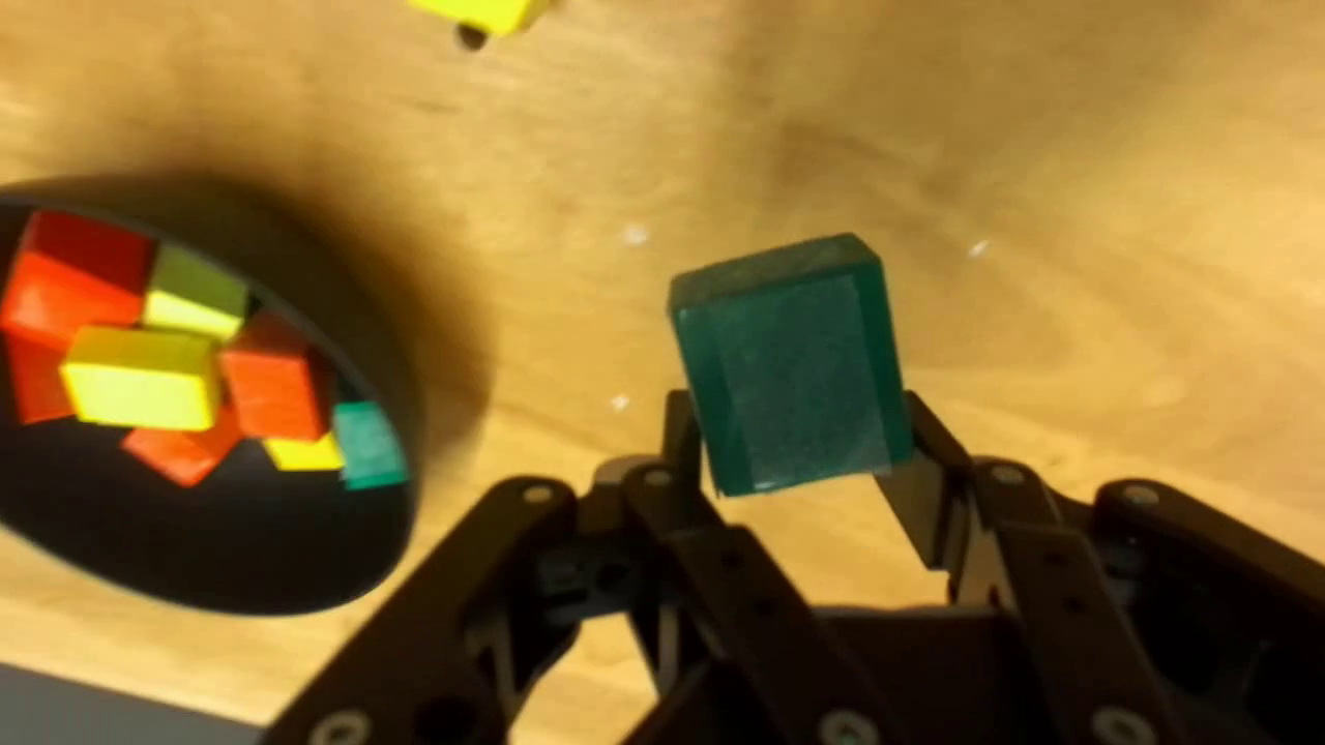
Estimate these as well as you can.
<question>Two claims: the red block near (x=85, y=260) is to the left of the green block near (x=779, y=311), or the red block near (x=85, y=260) is to the right of the green block near (x=779, y=311), from the camera's view. Which direction appears in the false claim: left or right?
A. left
B. right</question>
<answer>B.</answer>
<question>Hauling the green block near (x=779, y=311) over to the yellow five-sided block near (x=140, y=376), which side of the green block near (x=779, y=311) is the leading side, left or right?
A. left
B. right</question>
<answer>A.</answer>
<question>If y grows downward from the top of the photo, does the red block near (x=85, y=260) have a bigger y than the yellow five-sided block near (x=140, y=376)?
A. yes
B. no</question>
<answer>B.</answer>
<question>Imagine arms parked at each side of the frame. Which arm, right or left, would need to stretch less to reach the flatter red-orange block near (x=277, y=376)?
A. left
B. right</question>
<answer>A.</answer>
